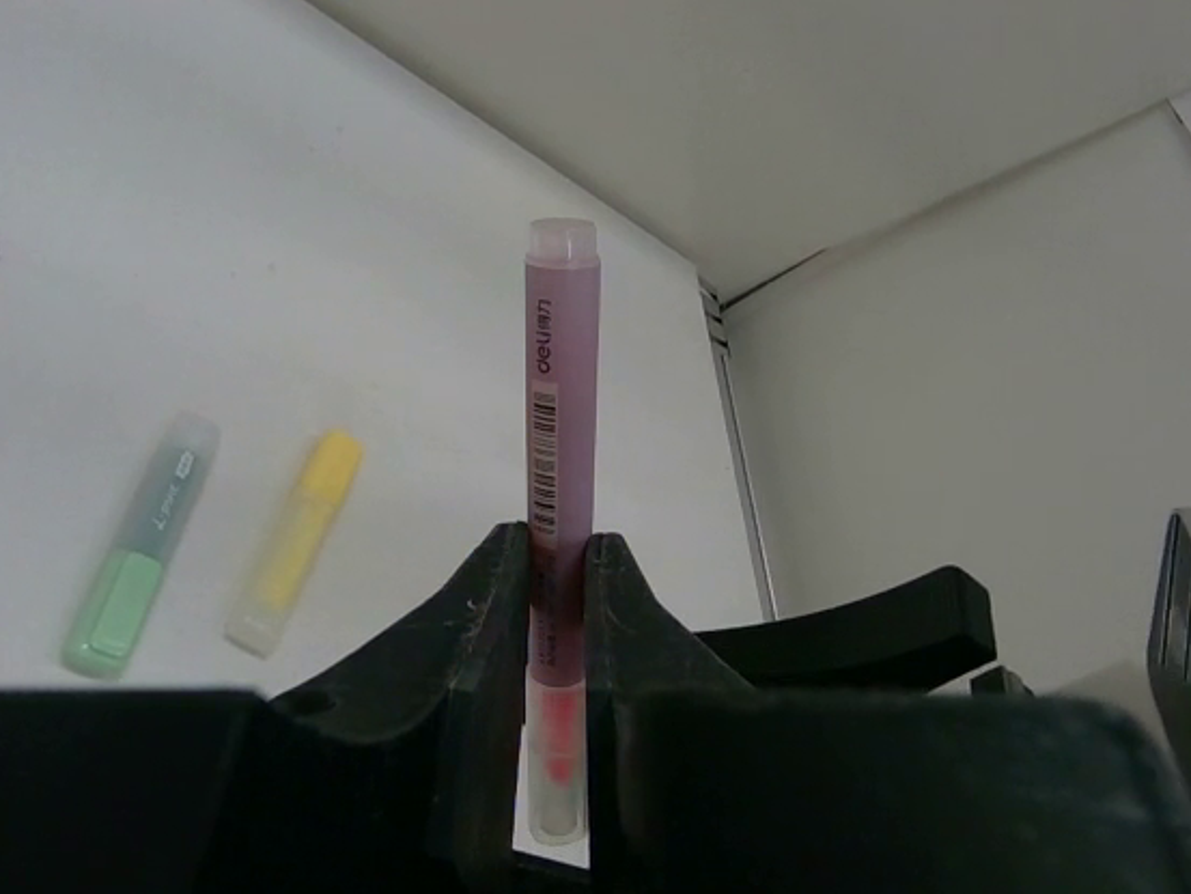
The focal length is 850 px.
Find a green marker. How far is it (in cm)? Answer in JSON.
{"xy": [108, 625], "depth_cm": 31.6}
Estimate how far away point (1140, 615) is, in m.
0.669
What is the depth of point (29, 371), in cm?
33.8
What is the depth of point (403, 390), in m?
0.500
